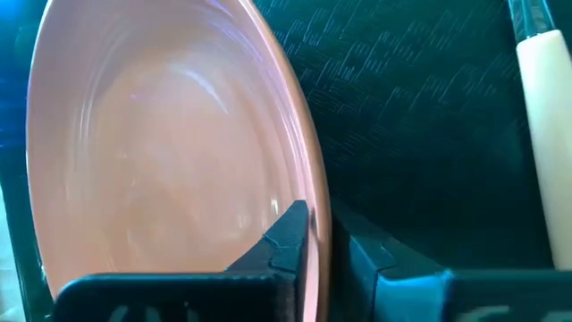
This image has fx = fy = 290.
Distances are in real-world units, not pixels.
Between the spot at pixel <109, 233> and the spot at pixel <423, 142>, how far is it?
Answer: The Euclidean distance from the spot at pixel <423, 142> to the spot at pixel <109, 233> measures 19.3 centimetres.
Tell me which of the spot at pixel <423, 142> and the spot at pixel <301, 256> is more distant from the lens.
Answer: Seen from the camera, of the spot at pixel <423, 142> and the spot at pixel <301, 256> the further one is the spot at pixel <423, 142>.
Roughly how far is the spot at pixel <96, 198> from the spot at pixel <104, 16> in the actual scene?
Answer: The Euclidean distance from the spot at pixel <96, 198> to the spot at pixel <104, 16> measures 11.3 centimetres.
